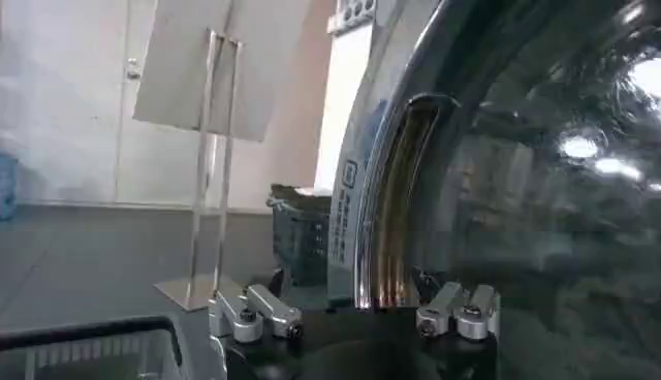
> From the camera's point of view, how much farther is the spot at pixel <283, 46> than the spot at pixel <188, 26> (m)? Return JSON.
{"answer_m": 0.25}
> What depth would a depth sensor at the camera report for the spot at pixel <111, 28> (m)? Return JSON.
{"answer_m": 2.81}
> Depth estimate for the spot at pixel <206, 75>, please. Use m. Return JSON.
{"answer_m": 1.33}
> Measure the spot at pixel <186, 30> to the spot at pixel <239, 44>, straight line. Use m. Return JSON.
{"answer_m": 0.20}
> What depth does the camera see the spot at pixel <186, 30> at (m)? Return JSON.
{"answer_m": 1.21}
